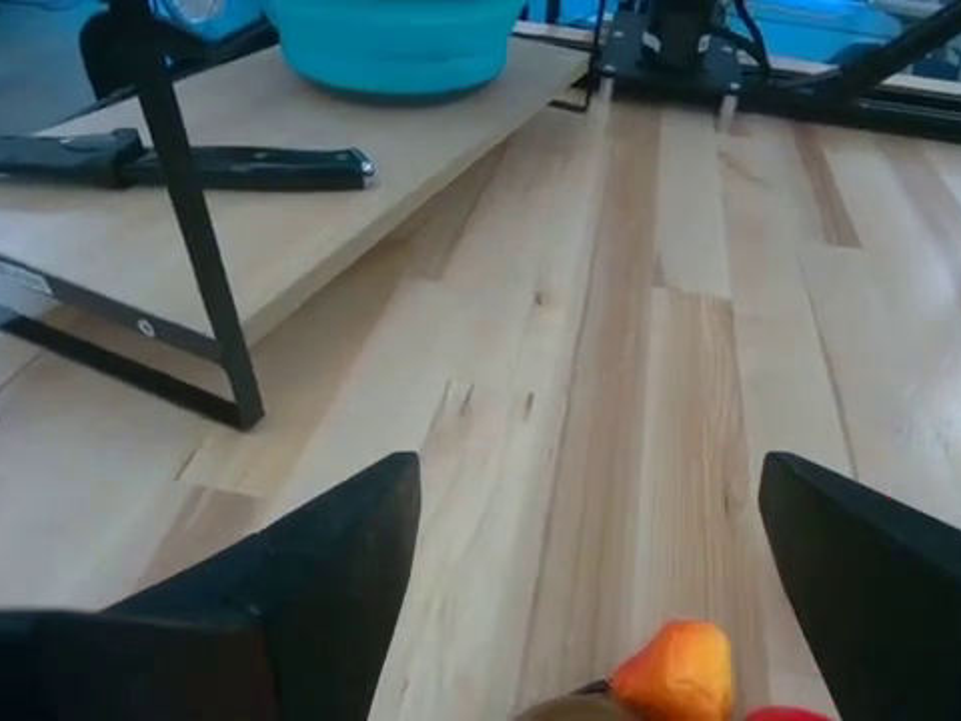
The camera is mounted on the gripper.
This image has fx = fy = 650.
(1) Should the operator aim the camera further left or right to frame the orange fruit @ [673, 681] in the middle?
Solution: right
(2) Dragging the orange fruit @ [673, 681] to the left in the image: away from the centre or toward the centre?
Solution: toward the centre
